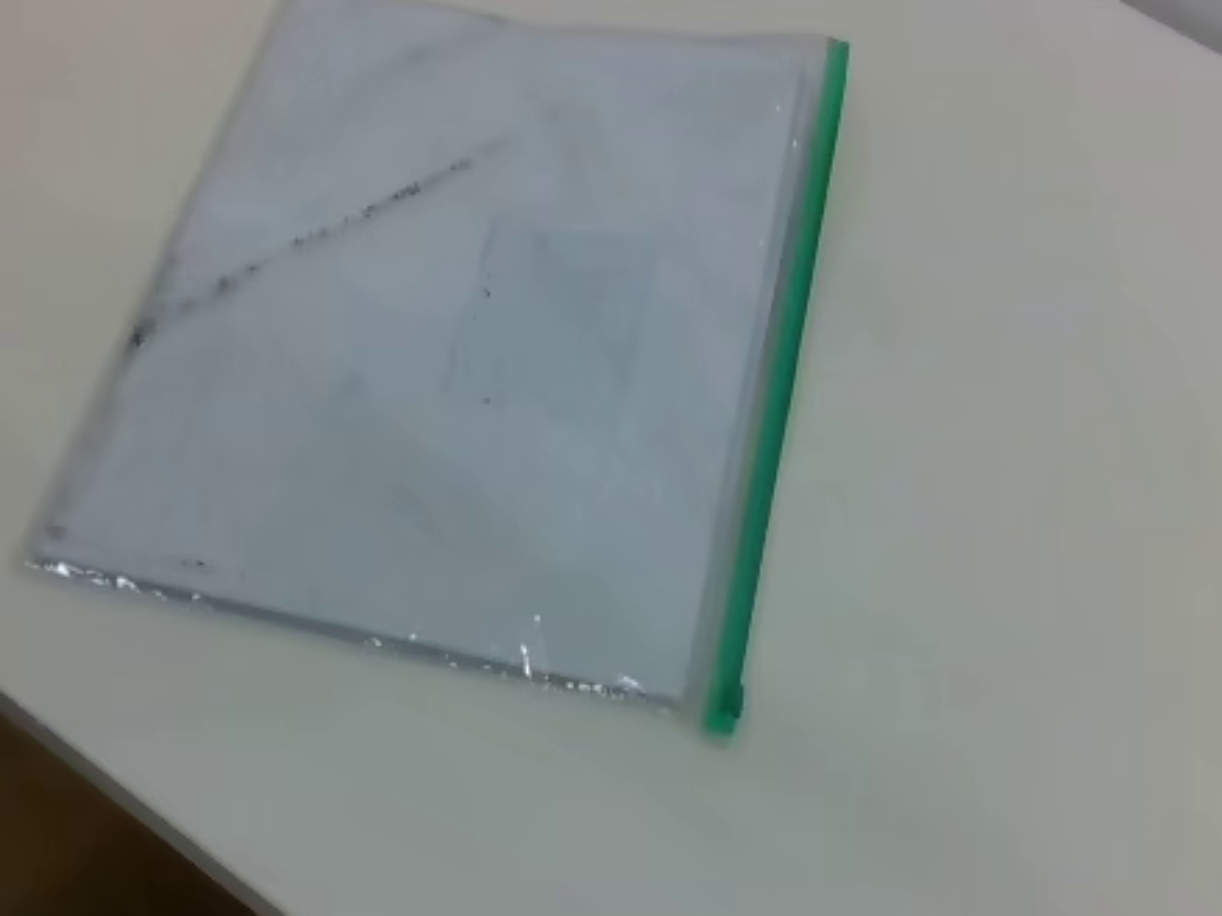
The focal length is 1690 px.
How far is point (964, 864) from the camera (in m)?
0.522
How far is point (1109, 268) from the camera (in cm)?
66.4
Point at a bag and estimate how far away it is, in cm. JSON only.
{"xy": [446, 324], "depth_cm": 61.8}
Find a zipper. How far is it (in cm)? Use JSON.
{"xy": [725, 714], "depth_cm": 54.3}
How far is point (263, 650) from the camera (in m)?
0.540
